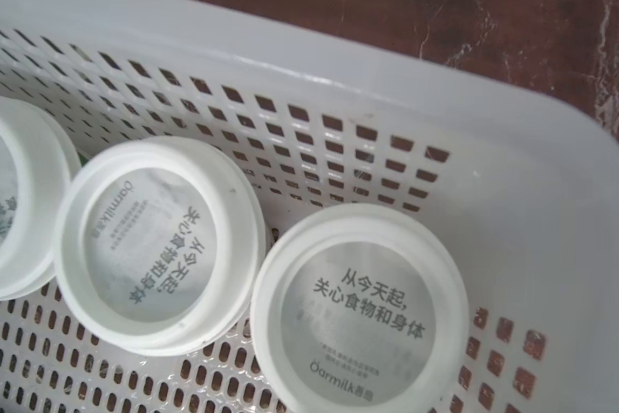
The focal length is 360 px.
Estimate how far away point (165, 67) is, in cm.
10.9
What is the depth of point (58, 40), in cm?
11.3
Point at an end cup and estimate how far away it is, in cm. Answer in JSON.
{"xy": [359, 320], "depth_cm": 11.7}
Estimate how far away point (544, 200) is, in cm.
9.2
